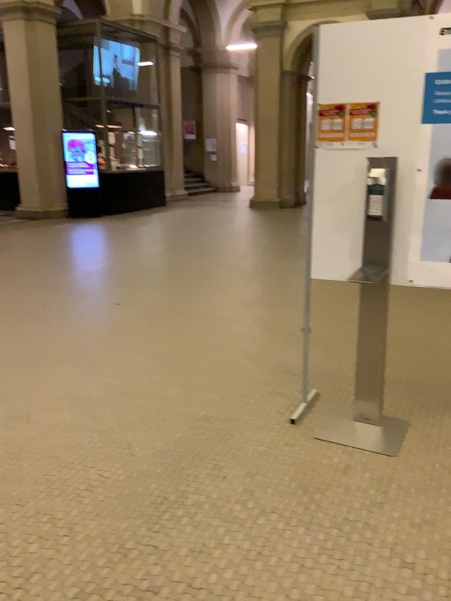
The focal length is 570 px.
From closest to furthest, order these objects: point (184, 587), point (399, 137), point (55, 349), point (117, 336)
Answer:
point (184, 587) → point (399, 137) → point (55, 349) → point (117, 336)

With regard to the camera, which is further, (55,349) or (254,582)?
(55,349)

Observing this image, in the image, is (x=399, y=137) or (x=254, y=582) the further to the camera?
(x=399, y=137)

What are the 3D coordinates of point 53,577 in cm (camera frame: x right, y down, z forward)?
(-58, 93, 190)

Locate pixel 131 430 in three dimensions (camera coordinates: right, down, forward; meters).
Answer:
(-0.48, 0.66, 2.92)

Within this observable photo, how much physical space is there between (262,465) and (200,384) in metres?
0.99

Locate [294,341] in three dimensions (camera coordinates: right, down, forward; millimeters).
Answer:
(510, 304, 4193)

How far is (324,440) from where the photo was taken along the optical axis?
279cm

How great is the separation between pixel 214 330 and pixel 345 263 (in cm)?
179

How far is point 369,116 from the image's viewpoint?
2662 millimetres

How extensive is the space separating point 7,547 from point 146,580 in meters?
0.55

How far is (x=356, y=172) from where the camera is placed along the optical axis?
2751 millimetres

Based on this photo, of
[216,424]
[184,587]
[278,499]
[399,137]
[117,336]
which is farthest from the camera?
[117,336]

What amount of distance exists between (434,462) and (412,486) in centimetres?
25

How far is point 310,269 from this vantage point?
2.92 metres

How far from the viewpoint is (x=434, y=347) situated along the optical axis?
13.4 feet

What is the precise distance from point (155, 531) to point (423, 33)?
2.35m

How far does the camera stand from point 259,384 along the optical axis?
11.4 ft

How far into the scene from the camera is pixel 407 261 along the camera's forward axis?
273 centimetres

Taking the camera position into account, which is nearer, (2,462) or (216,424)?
(2,462)

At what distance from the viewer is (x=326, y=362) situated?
3.79 m

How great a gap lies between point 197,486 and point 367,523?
71 cm

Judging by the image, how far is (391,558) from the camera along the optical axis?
1.96m
